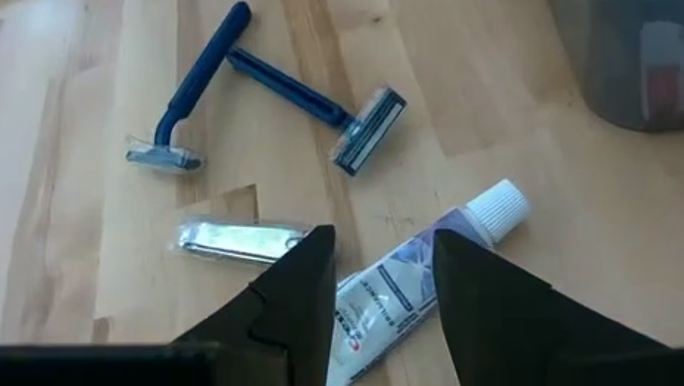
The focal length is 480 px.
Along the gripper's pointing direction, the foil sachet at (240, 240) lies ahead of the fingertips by 8 cm.
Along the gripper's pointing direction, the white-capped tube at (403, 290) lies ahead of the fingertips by 5 cm.
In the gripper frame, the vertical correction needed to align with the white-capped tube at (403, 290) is 4 cm down.
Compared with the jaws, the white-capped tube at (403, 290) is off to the right.
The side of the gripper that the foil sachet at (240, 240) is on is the left.
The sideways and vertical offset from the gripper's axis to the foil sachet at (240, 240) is 5 cm left and 4 cm down.
